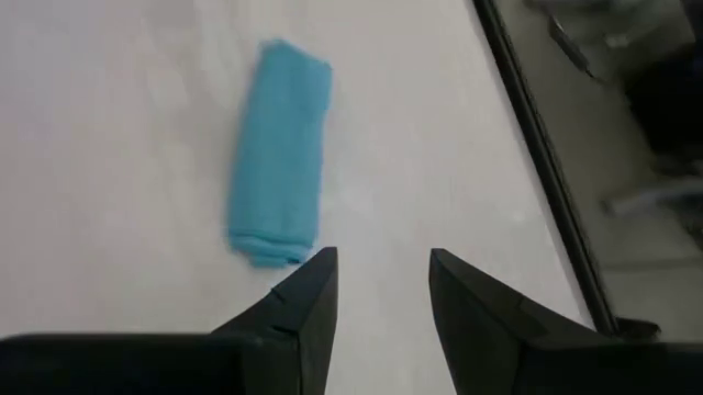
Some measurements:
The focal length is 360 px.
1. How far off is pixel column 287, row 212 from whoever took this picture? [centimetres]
34.5 centimetres
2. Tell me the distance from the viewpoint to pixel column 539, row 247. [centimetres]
49.2 centimetres
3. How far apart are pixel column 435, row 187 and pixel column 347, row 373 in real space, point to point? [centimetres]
24.3 centimetres
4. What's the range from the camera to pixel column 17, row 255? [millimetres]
284 millimetres
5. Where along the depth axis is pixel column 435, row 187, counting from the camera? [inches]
18.0 inches
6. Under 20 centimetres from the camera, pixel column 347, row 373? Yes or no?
no
